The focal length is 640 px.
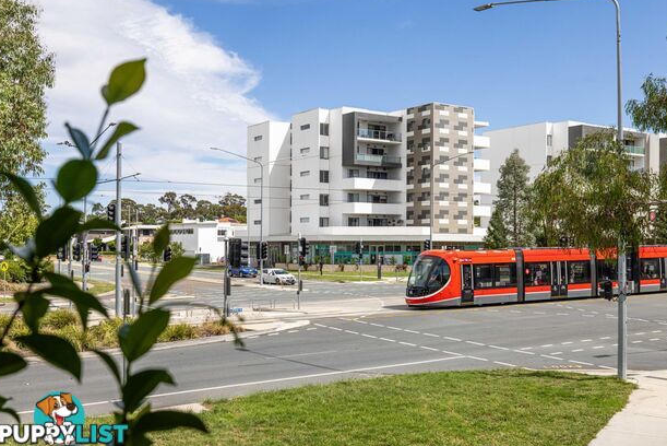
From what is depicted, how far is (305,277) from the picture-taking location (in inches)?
2468

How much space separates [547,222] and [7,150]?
51.2ft

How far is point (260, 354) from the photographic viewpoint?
1876 cm

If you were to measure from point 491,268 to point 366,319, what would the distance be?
8.47 metres

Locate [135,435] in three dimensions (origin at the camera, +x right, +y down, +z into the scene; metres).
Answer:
(-0.37, 0.39, 1.19)

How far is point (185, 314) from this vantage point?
29044 mm

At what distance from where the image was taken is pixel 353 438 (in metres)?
8.83

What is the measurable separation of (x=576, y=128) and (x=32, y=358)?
8038 centimetres

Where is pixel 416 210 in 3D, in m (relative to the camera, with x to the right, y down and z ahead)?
(9.43, -1.43, 73.00)

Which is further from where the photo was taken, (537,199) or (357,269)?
(357,269)

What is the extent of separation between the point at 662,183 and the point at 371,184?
193 ft

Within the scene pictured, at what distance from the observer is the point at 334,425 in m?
9.57

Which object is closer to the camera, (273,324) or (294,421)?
(294,421)

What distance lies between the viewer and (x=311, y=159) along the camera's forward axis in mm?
72609

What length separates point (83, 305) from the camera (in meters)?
1.24

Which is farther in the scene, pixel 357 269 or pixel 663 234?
pixel 357 269

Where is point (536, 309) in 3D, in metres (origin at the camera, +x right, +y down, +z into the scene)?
(9.90, 4.23, 31.28)

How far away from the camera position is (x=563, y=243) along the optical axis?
13603 mm

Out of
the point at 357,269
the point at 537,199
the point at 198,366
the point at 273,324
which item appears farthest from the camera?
the point at 357,269

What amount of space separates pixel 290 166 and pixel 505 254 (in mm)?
46878

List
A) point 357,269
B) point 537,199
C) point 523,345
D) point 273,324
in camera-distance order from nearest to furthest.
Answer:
point 537,199 → point 523,345 → point 273,324 → point 357,269

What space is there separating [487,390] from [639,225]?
177 inches

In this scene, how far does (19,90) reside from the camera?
65.4ft
